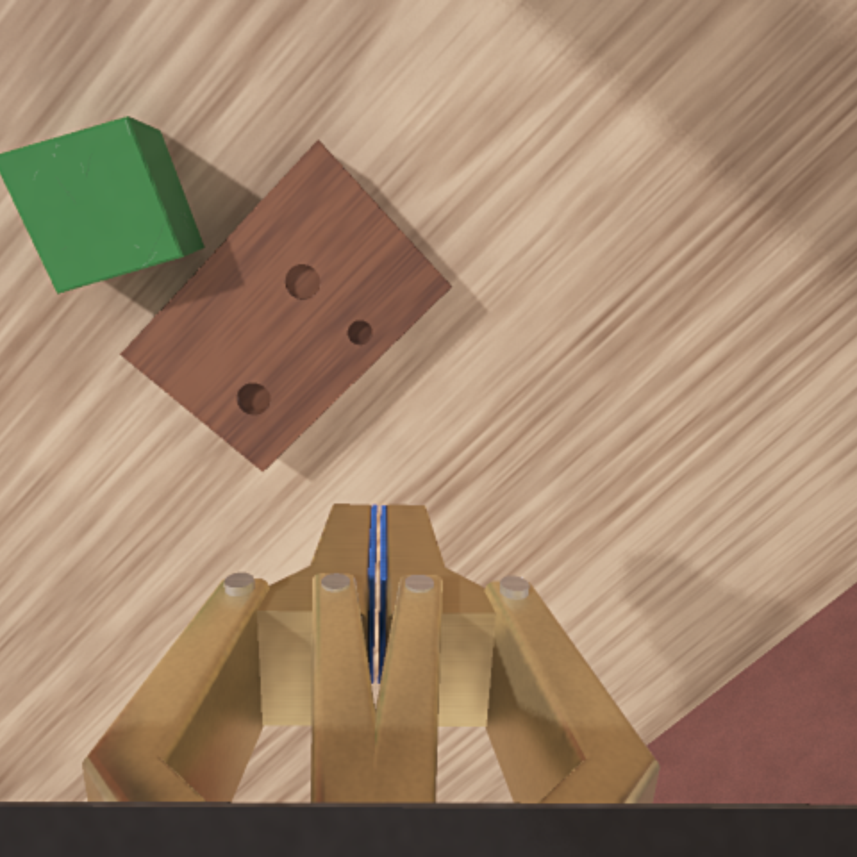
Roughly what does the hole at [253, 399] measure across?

~1.3 cm

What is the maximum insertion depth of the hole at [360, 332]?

~0.5 cm

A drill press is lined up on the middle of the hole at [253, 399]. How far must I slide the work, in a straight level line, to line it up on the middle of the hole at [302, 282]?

~5.0 cm

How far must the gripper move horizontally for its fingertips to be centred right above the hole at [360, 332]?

~2.4 cm

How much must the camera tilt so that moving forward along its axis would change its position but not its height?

~68°

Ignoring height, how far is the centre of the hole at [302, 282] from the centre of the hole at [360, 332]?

~2.9 cm

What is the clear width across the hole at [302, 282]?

~1.3 cm

